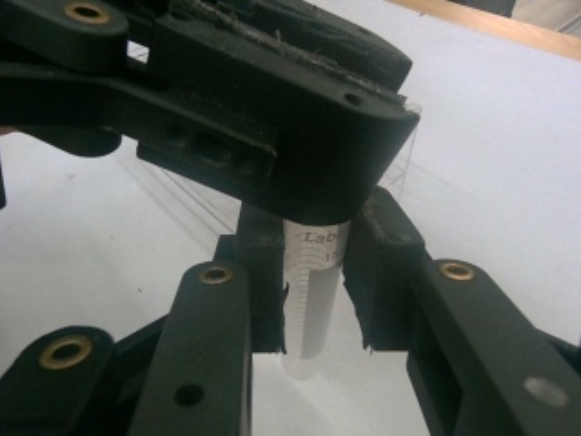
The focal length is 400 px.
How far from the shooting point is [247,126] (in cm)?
7.6

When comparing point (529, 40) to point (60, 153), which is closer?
point (60, 153)

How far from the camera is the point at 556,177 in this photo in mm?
256

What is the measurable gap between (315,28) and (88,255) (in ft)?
0.624

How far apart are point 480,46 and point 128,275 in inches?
14.59

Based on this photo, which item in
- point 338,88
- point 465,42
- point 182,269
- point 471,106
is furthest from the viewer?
point 465,42

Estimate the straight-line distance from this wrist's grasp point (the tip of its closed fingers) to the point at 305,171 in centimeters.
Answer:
3.5

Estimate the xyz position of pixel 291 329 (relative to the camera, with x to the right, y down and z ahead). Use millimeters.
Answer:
(0, 32, 112)

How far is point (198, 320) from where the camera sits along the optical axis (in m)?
0.062

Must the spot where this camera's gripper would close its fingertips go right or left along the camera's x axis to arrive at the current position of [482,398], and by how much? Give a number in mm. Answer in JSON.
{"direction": "right", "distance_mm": 18}

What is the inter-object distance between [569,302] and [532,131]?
14.4cm

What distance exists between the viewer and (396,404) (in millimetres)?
167

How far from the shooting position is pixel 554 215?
234 millimetres

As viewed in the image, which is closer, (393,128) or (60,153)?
(393,128)

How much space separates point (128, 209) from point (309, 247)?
0.190m

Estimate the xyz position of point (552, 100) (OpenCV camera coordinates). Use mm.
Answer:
(208, -93, 314)

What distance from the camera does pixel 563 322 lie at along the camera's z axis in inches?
7.45

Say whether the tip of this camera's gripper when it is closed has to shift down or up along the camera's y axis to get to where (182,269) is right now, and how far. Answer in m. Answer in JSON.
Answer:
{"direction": "down", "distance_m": 0.022}

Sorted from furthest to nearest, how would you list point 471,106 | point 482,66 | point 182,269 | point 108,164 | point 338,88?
point 482,66 > point 471,106 > point 108,164 > point 182,269 > point 338,88

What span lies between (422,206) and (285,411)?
0.143m

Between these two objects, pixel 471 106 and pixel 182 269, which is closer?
pixel 182 269

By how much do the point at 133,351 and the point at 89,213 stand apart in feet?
0.681

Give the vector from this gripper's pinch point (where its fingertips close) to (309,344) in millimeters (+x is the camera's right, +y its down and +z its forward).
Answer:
(-1, 32, 7)

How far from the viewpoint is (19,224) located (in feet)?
0.789

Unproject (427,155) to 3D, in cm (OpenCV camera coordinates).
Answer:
(9.4, -4.3, 27.4)

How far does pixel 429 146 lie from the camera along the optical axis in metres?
0.279

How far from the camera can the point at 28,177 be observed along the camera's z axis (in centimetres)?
26.9
